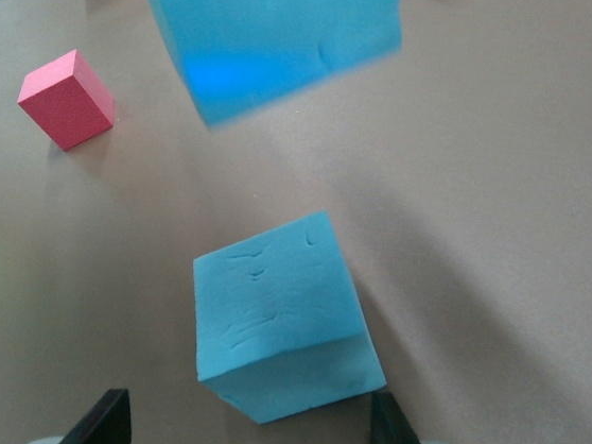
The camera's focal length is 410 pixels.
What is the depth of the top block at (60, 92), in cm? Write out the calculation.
Actual size ≈ 8.5 cm
Opposite edges: (41, 67), (93, 136)
Size in the image = √((93 - 41)² + (136 - 67)²) = 86 px
Depth = focal length × actual size / size in the image = 410 × 8.5 / 86 = 40.5 cm
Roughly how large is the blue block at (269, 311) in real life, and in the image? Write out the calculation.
Actual size ≈ 8.1 cm
Opposite edges: (246, 241), (302, 410)
Size in the image = √((302 - 246)² + (410 - 241)²) = 178 px
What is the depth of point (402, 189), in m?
0.248
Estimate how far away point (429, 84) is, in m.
0.295
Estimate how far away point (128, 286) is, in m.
0.277
